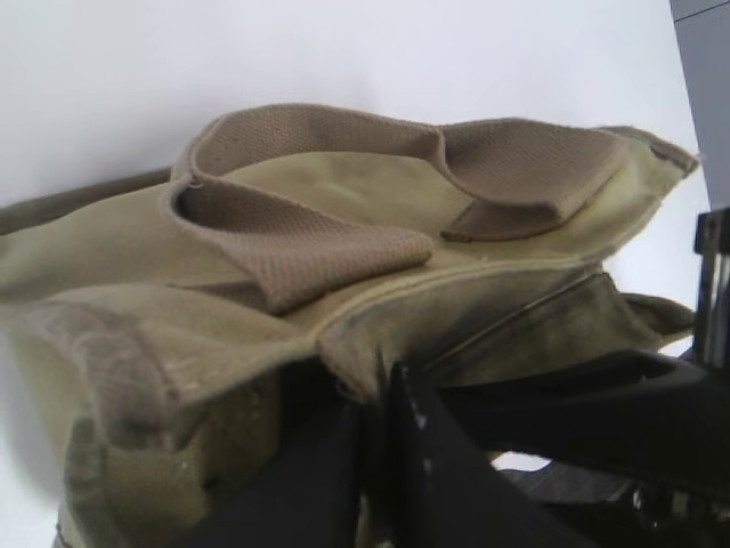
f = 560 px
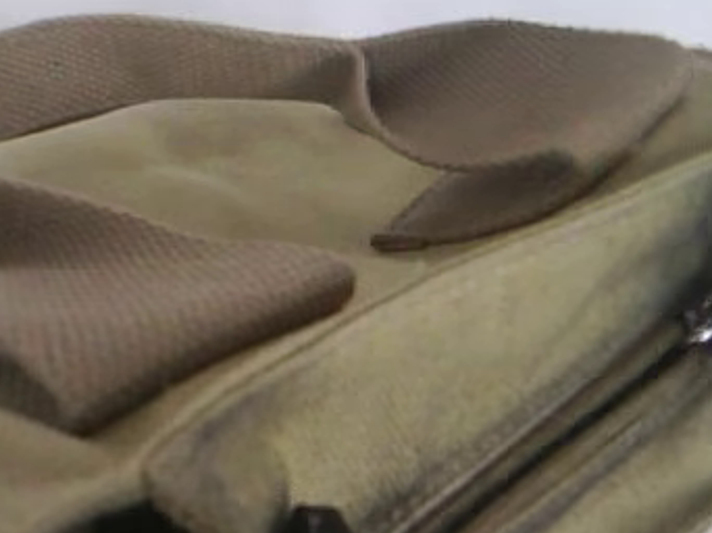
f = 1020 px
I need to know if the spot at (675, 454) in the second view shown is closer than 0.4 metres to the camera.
Yes
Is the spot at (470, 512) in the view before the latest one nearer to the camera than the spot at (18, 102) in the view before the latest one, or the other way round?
The spot at (470, 512) in the view before the latest one
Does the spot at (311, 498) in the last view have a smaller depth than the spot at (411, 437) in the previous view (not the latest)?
No
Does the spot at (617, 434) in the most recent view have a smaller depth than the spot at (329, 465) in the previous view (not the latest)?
No
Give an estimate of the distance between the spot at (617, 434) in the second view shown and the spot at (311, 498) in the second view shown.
Approx. 0.093 metres
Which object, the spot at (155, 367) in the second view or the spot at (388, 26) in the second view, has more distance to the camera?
The spot at (388, 26) in the second view
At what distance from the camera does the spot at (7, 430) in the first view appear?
Approx. 0.249 metres
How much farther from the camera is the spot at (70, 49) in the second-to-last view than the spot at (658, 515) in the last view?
0.055 metres
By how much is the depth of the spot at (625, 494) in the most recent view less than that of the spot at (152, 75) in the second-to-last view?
0.083 metres
